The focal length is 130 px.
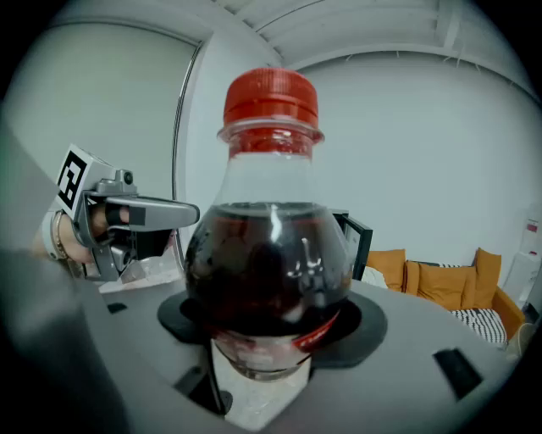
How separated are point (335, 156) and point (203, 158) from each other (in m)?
1.248

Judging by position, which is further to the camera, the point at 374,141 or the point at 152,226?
the point at 374,141

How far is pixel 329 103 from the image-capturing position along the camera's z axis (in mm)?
1039

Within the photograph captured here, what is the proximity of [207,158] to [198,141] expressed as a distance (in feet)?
0.587

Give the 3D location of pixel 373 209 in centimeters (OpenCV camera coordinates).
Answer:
(92.0, -4.0, 98.2)

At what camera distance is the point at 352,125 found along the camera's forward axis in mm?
960

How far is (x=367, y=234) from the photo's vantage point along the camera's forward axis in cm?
44.0

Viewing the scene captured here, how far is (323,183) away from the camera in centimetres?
124.2

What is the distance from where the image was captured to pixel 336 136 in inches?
42.35

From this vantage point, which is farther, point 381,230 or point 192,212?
point 381,230

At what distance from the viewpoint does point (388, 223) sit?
35.72 inches

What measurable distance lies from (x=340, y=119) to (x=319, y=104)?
1.043 ft

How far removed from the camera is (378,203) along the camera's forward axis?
944 millimetres

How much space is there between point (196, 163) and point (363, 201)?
1.541m

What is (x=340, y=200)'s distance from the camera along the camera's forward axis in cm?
116.2

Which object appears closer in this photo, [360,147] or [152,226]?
[152,226]

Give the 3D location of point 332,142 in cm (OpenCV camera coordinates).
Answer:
(61.0, -71.6, 111.5)
